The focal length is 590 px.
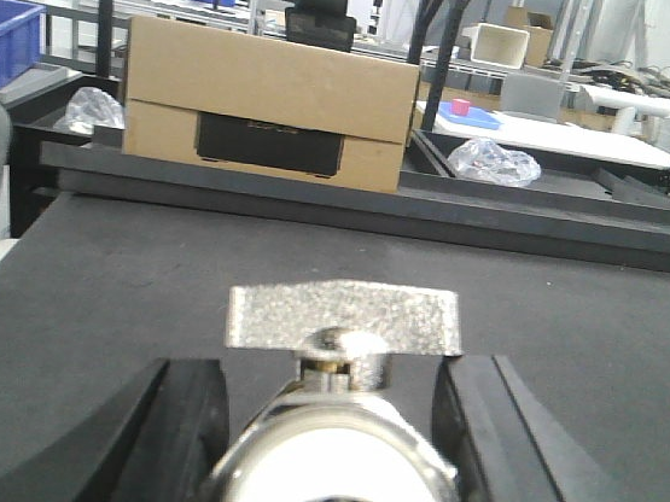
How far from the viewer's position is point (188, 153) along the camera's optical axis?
943 millimetres

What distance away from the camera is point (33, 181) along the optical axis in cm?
124.2

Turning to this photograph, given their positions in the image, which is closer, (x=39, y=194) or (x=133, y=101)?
(x=133, y=101)

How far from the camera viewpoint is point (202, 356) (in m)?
0.64

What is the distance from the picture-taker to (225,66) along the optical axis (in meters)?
0.90

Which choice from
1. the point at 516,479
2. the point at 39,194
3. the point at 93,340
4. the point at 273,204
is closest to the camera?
the point at 516,479

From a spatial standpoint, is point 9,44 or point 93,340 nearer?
point 93,340

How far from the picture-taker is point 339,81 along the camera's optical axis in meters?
0.93

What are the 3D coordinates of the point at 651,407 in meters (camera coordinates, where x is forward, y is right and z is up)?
(0.731, 0.372, -0.183)

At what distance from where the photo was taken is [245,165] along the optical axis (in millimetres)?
965

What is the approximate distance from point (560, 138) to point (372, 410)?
2.50m

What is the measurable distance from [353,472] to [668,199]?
6.097 feet

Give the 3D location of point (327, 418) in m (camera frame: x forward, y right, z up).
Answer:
(0.095, -0.001, -0.026)

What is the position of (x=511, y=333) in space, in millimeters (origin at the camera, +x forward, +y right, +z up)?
(824, 237, -111)

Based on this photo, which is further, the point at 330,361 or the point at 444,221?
the point at 444,221

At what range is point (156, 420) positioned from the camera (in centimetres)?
9.3

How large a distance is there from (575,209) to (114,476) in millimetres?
1348

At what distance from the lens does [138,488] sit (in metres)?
0.08

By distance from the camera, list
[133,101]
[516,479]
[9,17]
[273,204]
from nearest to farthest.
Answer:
[516,479]
[133,101]
[273,204]
[9,17]

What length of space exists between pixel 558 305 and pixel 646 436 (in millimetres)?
276

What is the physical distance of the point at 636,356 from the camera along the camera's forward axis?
32.85 inches

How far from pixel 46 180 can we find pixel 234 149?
527mm

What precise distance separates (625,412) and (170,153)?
0.72 metres
